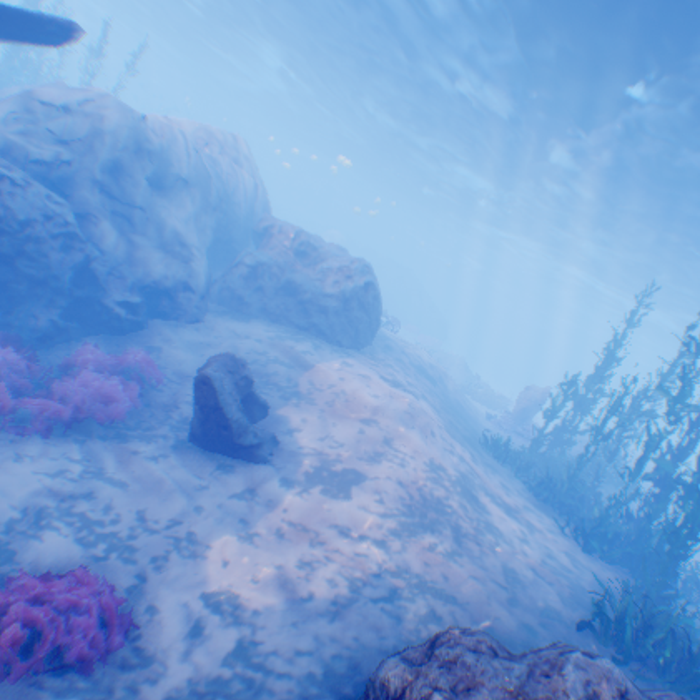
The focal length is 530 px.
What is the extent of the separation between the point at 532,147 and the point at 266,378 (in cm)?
1948

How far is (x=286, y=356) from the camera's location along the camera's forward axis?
14.2 meters

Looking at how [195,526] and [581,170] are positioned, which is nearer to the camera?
[195,526]

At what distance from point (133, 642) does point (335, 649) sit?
2358 mm

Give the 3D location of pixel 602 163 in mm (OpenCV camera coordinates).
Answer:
(11302, -8209, 22680)

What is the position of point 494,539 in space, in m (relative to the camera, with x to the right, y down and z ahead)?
(2.77, 3.59, 9.57)

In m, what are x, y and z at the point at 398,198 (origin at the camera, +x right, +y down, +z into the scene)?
(5.69, -16.24, 58.36)

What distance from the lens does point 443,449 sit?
12293 mm

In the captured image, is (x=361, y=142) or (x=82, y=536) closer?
(x=82, y=536)

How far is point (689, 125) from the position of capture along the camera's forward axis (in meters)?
16.6

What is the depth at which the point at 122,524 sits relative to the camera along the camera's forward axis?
8.10m

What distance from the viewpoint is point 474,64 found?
70.0 ft

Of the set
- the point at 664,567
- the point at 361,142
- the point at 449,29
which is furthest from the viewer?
the point at 361,142

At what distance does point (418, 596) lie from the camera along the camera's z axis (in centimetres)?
752

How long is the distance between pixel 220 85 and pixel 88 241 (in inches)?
1871

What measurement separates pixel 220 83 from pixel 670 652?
2265 inches

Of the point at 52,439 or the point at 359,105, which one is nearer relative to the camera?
the point at 52,439

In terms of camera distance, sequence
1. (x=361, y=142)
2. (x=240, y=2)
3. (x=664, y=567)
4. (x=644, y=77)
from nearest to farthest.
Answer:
1. (x=664, y=567)
2. (x=644, y=77)
3. (x=240, y=2)
4. (x=361, y=142)

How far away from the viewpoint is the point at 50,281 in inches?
488

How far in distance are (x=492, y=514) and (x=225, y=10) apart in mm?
33472

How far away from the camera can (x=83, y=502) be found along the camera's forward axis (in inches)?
327

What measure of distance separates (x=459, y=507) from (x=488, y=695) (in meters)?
5.88

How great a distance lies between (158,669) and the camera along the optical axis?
20.4 ft
